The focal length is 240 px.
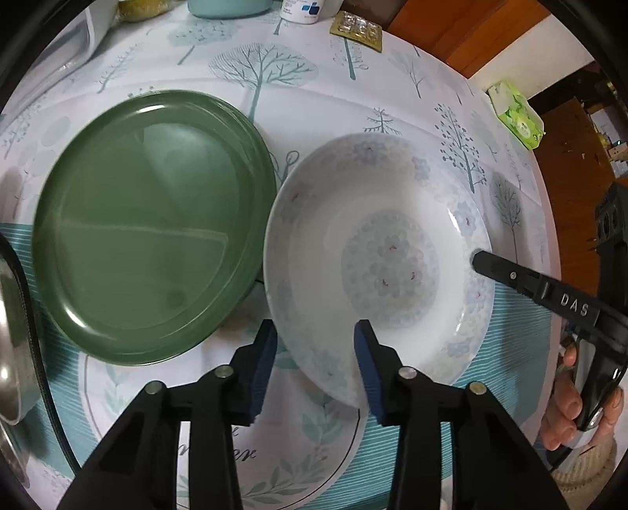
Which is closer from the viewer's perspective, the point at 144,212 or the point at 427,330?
the point at 144,212

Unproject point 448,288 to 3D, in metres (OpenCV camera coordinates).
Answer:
(0.106, 0.017, 0.167)

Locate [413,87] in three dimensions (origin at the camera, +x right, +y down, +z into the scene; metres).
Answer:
(0.120, -0.212, 0.210)

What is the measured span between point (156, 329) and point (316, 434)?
4.61 inches

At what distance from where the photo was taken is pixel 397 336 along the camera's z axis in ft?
0.49

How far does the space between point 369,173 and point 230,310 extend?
0.12 meters

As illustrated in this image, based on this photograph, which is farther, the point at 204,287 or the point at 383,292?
the point at 383,292

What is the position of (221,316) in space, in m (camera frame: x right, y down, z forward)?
(-0.044, 0.024, 0.110)

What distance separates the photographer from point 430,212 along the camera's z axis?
176 mm

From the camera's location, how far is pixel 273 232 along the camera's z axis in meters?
0.11

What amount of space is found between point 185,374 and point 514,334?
32.4 centimetres

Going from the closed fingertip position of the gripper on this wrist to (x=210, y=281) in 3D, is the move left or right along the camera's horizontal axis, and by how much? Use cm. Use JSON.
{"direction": "left", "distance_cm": 5.3}

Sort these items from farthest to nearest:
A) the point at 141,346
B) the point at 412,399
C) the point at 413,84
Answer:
the point at 413,84 > the point at 141,346 > the point at 412,399

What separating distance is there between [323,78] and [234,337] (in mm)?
223

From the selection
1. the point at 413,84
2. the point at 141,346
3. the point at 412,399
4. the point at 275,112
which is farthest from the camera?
the point at 413,84

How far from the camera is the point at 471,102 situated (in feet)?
0.84

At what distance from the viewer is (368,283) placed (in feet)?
0.50

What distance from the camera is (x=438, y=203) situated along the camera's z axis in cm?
17.3

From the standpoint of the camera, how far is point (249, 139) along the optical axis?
0.12 m

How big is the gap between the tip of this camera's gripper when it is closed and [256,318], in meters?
0.03

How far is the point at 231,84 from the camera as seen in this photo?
0.15 meters

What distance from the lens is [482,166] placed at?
0.732 ft

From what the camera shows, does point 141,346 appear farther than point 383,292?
No

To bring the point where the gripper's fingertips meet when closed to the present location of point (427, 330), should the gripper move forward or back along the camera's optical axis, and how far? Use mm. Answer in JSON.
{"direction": "forward", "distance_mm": 25}

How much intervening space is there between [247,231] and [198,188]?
4.2 centimetres

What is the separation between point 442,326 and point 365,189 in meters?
0.12

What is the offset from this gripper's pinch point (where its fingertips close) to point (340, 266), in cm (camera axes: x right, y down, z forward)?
(1.7, -3.4, 1.8)
